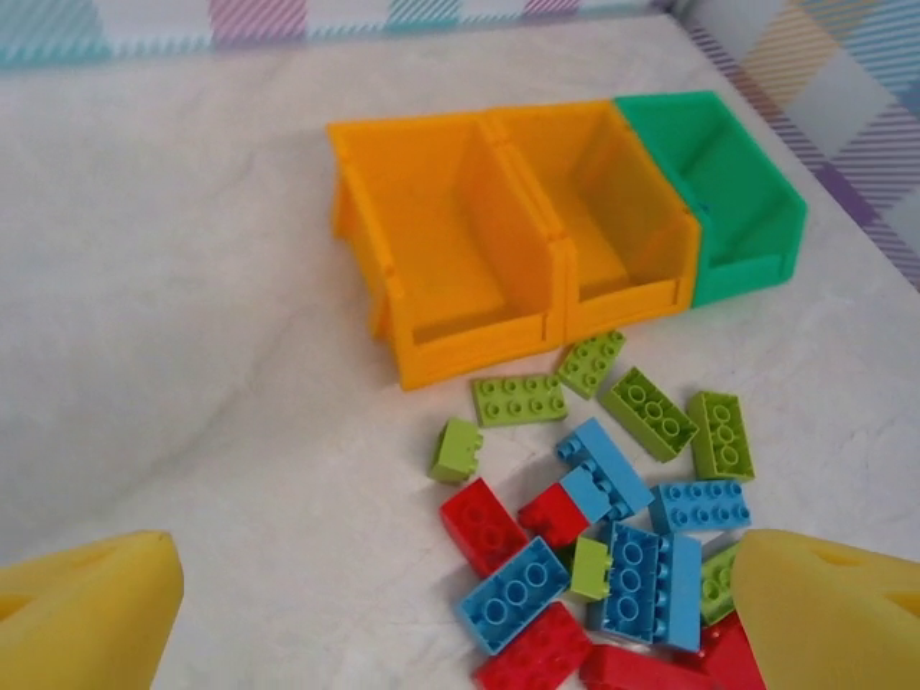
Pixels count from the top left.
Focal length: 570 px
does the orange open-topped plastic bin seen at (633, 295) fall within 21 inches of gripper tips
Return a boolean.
True
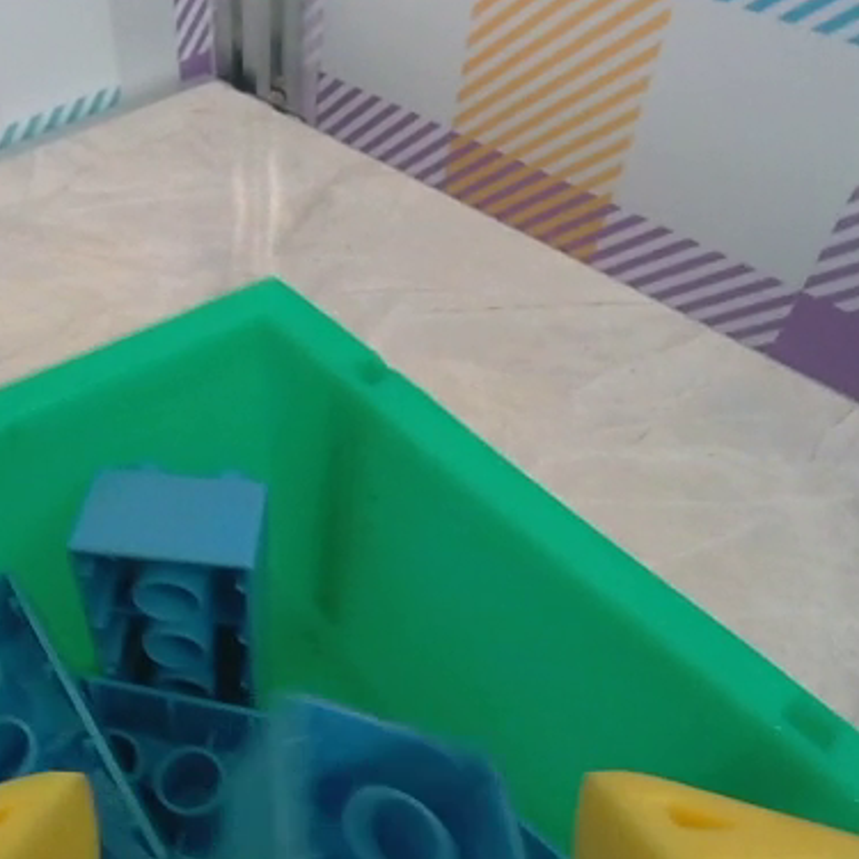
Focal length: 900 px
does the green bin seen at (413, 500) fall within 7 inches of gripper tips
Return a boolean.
True
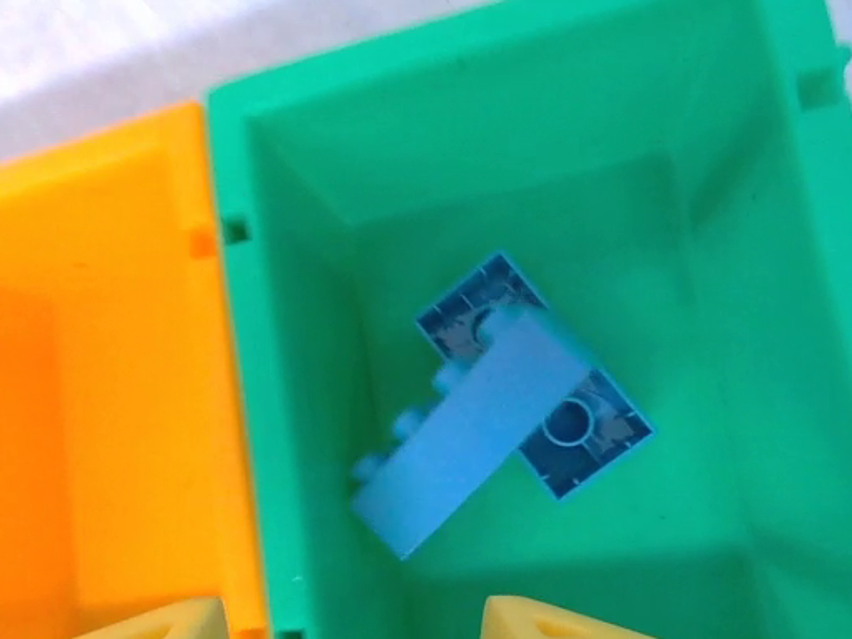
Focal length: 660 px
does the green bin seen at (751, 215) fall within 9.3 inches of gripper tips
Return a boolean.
True
